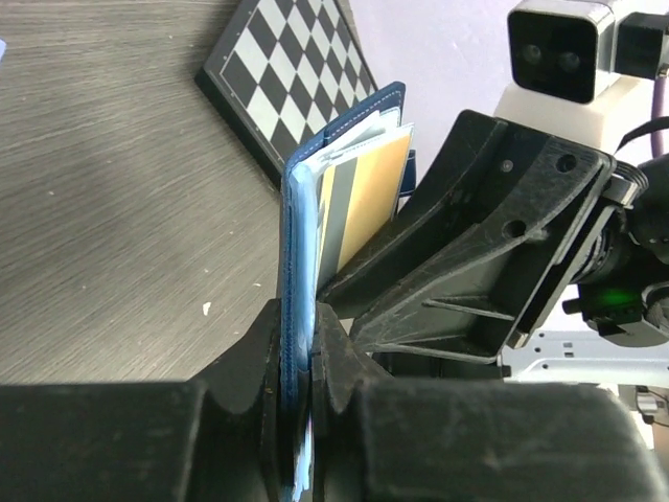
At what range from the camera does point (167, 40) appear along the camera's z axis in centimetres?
32.3

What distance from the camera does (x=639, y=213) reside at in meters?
0.245

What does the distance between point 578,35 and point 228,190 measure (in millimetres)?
258

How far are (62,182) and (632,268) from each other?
34.0cm

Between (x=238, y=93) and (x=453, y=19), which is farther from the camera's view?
(x=453, y=19)

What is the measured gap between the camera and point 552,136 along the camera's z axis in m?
0.199

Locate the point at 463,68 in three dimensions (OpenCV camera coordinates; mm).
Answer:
(191, -272, 684)

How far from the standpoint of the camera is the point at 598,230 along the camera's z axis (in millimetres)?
205

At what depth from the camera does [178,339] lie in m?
0.294

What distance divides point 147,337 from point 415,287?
178mm

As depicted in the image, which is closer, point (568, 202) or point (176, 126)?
point (568, 202)

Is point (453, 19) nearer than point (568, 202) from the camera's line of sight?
No

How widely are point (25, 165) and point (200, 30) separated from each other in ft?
0.659

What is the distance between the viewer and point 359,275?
0.193 metres

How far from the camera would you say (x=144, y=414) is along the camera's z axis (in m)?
0.032

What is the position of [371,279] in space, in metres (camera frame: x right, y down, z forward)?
(0.016, 0.013, 0.199)

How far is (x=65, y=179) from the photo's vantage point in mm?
237

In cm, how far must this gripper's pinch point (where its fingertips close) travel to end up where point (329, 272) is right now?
3.8

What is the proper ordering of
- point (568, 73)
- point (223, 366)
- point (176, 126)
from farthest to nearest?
1. point (176, 126)
2. point (568, 73)
3. point (223, 366)

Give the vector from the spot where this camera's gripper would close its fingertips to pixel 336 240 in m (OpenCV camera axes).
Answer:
(0.014, -0.023, 0.030)

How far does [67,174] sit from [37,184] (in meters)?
0.019

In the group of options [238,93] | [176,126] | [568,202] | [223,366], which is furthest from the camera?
[238,93]

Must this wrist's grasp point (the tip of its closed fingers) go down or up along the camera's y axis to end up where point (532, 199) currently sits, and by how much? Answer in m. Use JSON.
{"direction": "up", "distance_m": 0.039}

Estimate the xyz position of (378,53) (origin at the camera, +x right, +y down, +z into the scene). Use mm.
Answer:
(68, -309, 713)

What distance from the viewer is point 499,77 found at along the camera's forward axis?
2.214 ft

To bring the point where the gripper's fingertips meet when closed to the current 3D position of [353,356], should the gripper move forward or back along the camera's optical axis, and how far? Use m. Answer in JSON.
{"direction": "back", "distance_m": 0.054}

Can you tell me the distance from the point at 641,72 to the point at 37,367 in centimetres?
30.1
